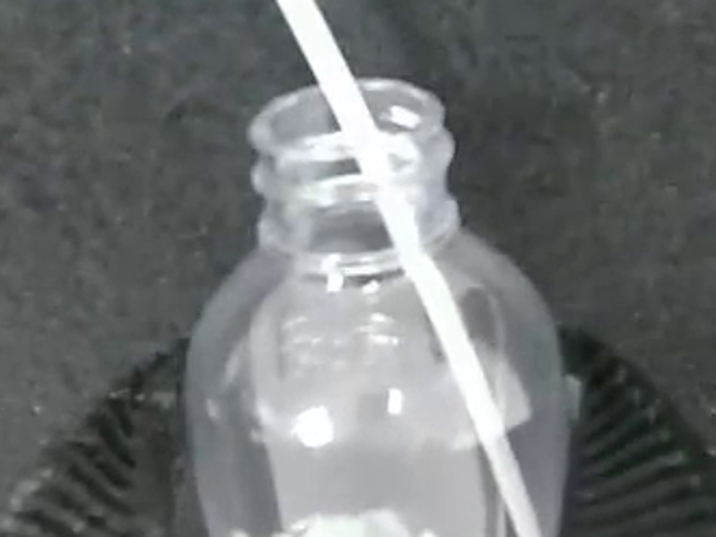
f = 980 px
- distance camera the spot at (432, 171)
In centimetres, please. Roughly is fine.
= 11
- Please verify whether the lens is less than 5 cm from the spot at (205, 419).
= no
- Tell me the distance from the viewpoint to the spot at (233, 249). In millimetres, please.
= 128
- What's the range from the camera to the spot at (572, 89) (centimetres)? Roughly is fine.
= 12
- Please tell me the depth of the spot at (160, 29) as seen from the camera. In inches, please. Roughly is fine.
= 5
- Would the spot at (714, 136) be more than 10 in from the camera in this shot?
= no
